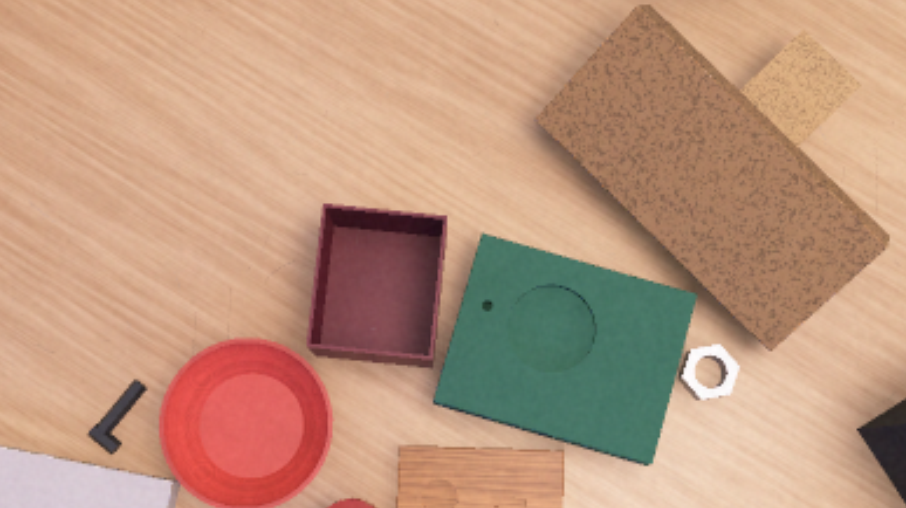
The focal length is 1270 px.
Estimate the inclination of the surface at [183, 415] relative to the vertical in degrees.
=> 40
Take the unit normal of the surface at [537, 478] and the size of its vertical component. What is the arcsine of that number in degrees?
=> 90
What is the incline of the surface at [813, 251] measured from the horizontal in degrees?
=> 29
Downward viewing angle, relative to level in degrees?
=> 80
